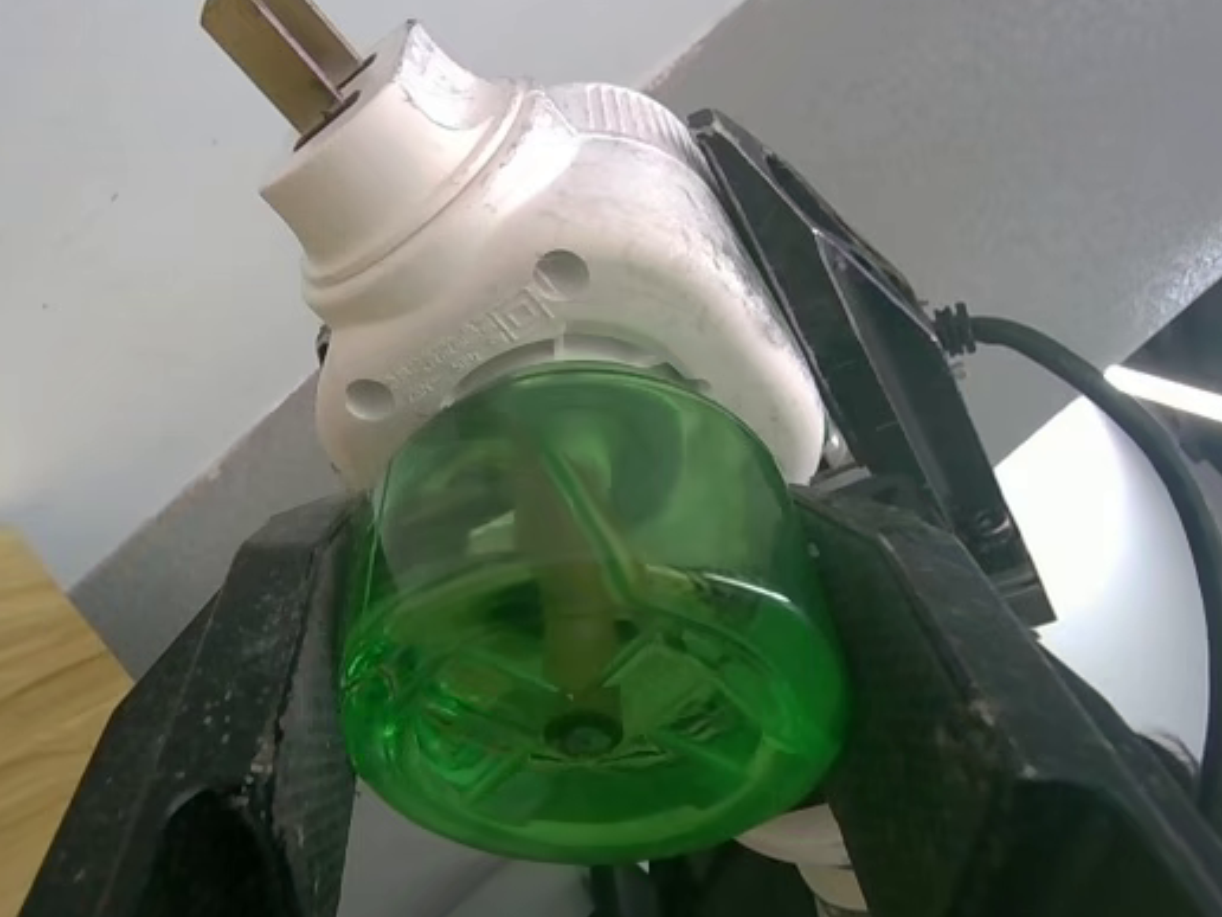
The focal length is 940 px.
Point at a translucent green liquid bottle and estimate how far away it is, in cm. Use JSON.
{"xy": [595, 676], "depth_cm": 7.9}
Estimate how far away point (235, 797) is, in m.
0.06
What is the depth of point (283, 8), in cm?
9.4
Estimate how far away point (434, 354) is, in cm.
9.5
